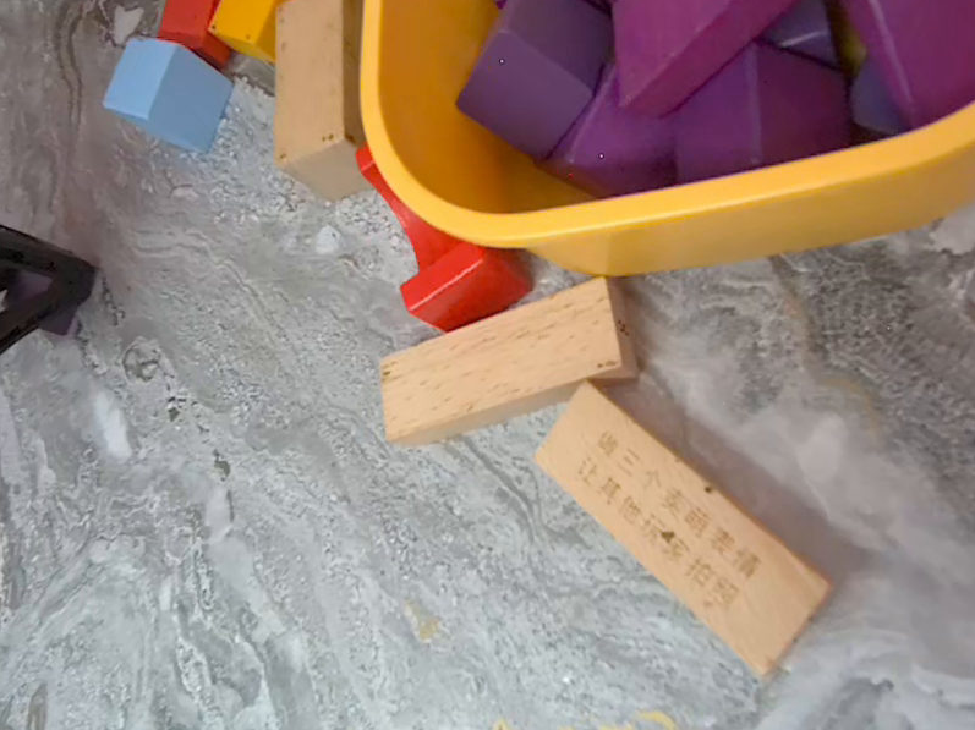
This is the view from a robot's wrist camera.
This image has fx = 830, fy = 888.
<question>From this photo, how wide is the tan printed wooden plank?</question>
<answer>25 millimeters</answer>
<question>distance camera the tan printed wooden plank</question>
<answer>196 millimeters</answer>
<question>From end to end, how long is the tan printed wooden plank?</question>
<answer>74 millimeters</answer>
